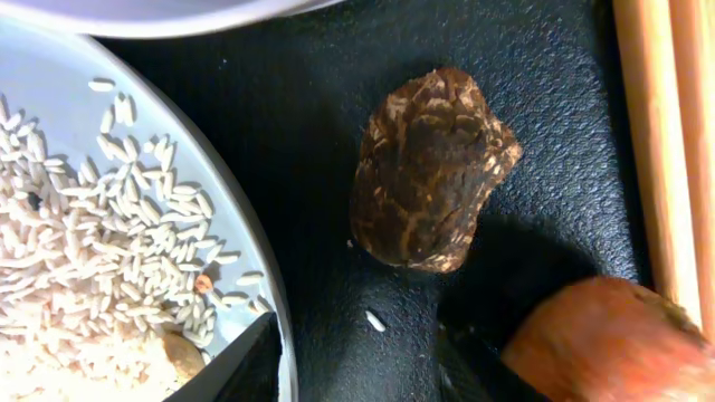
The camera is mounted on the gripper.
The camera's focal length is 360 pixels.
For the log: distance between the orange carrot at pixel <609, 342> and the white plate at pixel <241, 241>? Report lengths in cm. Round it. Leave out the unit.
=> 9
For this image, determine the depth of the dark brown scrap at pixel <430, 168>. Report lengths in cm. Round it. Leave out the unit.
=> 6
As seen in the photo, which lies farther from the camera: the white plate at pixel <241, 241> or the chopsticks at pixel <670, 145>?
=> white plate
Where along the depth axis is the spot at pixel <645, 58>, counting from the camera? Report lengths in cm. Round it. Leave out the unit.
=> 7
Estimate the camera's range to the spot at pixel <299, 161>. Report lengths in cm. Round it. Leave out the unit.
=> 9
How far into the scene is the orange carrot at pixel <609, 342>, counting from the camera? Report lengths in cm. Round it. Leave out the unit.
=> 7
